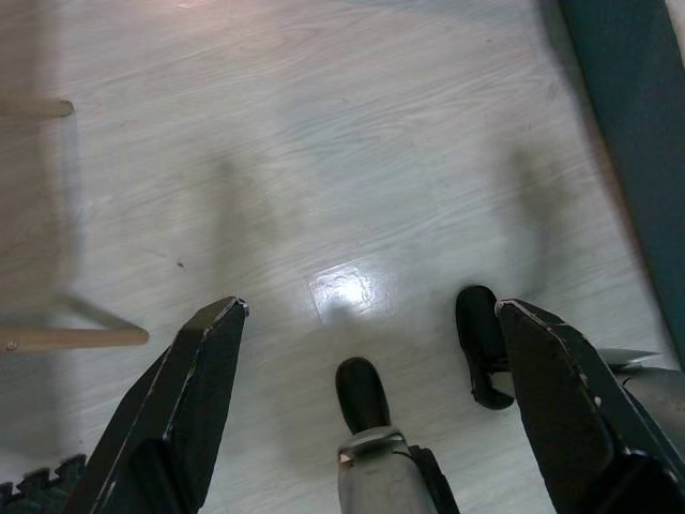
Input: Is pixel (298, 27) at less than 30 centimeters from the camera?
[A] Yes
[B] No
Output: [B] No
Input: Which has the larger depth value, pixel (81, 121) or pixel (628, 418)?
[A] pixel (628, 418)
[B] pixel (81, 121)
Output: [B] pixel (81, 121)
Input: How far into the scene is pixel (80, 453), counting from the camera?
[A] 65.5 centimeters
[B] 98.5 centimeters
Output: [A] 65.5 centimeters
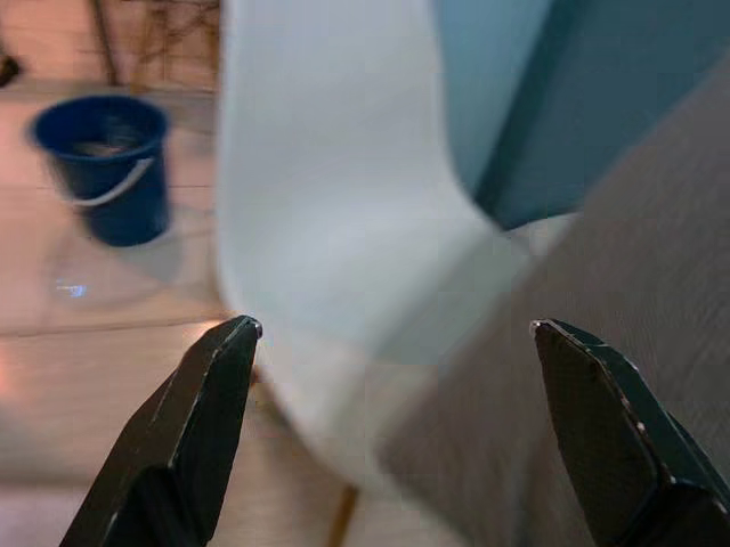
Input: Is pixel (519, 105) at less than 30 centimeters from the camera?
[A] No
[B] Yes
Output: [A] No
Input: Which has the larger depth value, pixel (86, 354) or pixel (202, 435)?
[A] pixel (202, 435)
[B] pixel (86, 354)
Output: [B] pixel (86, 354)
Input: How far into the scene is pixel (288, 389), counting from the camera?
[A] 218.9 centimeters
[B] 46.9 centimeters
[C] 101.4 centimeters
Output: [B] 46.9 centimeters
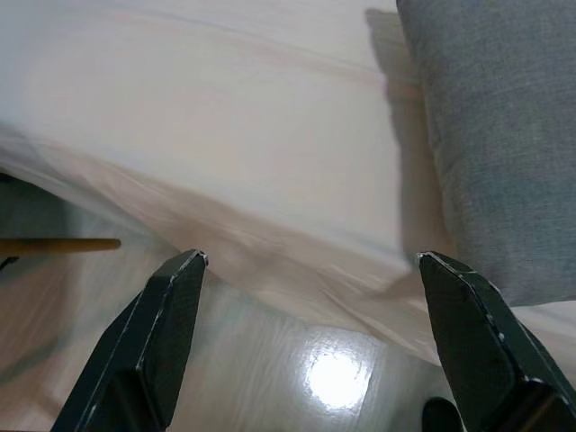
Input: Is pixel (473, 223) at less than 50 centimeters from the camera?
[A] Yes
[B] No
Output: [A] Yes
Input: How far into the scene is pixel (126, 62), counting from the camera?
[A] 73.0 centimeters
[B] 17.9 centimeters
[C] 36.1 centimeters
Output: [C] 36.1 centimeters
